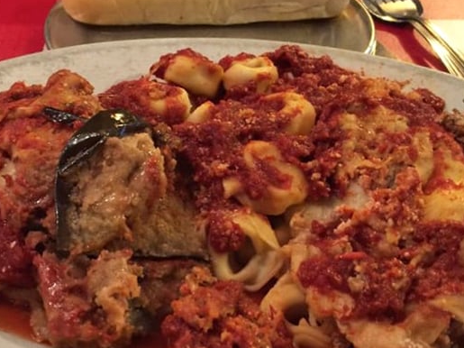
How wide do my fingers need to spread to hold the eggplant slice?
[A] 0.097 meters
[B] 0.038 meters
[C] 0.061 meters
[C]
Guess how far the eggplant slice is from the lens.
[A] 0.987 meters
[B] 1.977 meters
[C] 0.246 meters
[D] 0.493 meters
[D]
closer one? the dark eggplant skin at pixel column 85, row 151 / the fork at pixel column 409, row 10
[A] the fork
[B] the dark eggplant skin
[B]
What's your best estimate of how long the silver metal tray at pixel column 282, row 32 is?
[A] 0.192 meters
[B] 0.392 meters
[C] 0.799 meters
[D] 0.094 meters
[A]
